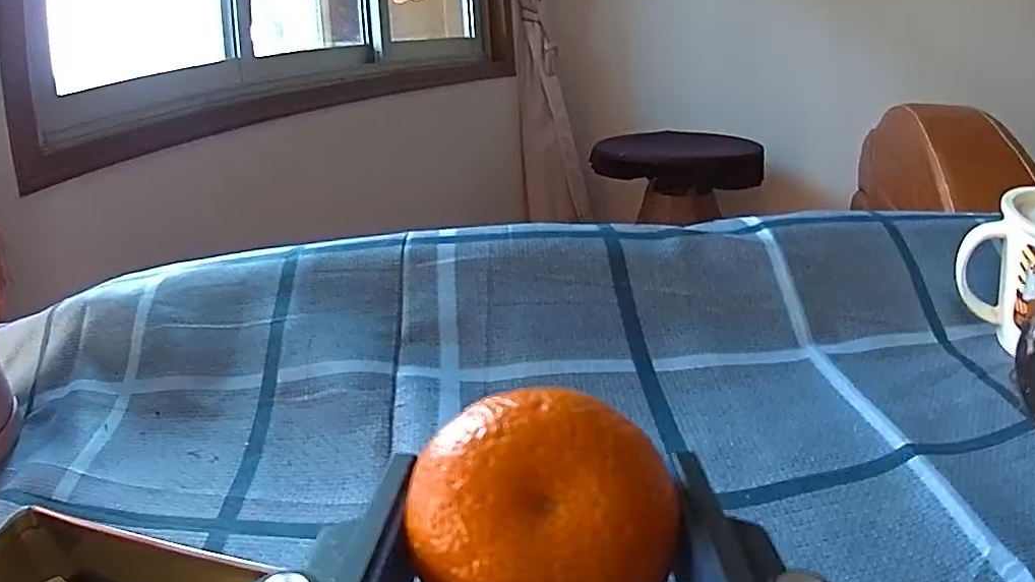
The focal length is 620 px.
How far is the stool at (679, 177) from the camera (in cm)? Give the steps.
Real size: about 54.4 cm
Opposite edges: (597, 173), (760, 182)
Size in the image = sqrt((760 - 597)^2 + (182 - 173)^2) = 163 px
Depth = focal length * real size / size in the image = 620 * 54.4 / 163 = 206.9 cm
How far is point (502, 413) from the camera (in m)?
0.098
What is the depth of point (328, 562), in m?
0.084
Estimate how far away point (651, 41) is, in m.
2.291
